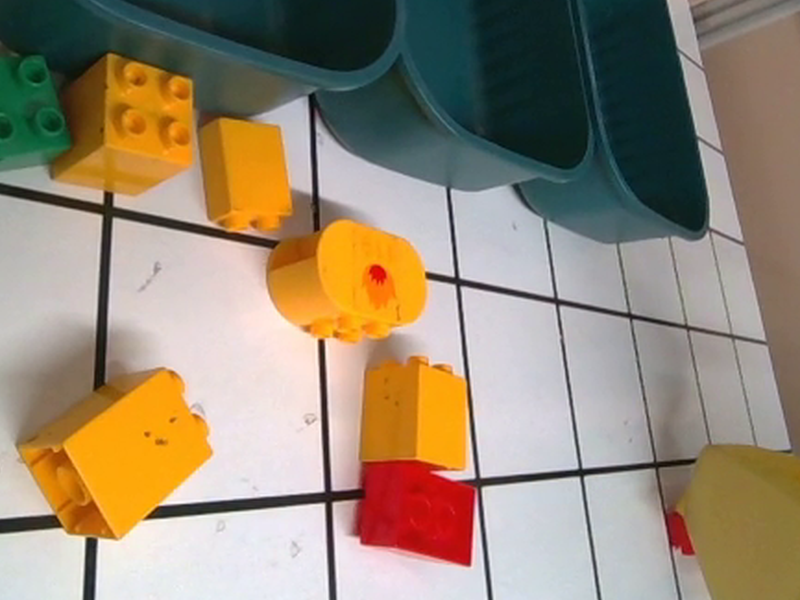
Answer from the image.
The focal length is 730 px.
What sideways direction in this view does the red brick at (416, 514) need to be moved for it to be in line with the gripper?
Left.

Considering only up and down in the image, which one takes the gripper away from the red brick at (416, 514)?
Up.

